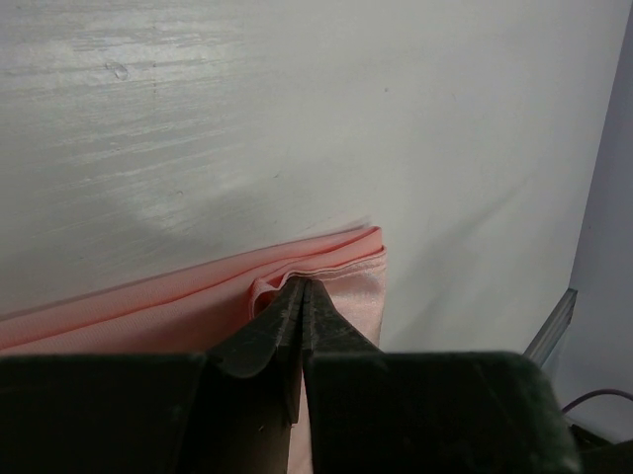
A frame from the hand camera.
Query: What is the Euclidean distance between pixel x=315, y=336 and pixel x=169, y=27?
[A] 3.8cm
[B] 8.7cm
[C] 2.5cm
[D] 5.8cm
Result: [B]
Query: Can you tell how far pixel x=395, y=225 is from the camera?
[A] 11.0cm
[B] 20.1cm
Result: [B]
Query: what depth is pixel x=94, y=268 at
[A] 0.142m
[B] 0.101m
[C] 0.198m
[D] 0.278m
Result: [B]
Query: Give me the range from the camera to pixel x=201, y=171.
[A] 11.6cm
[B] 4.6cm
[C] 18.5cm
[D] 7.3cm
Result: [A]
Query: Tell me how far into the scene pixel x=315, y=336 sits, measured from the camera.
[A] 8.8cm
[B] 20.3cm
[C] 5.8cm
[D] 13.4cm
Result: [A]
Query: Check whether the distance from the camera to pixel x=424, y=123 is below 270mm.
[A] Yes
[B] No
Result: [A]
